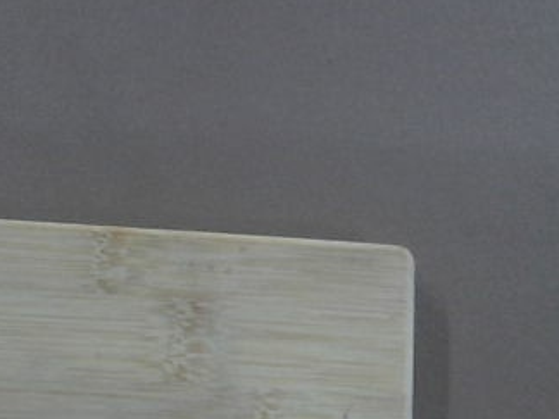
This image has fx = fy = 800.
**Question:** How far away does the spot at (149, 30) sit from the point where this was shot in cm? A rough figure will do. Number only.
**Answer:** 21

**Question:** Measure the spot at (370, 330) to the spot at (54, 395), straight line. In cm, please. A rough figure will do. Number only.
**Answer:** 7

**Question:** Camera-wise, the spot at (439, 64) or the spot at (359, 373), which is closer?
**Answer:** spot at (359, 373)

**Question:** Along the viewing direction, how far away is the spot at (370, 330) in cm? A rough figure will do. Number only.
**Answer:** 18

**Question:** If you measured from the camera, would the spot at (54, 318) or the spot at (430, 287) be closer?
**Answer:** spot at (54, 318)

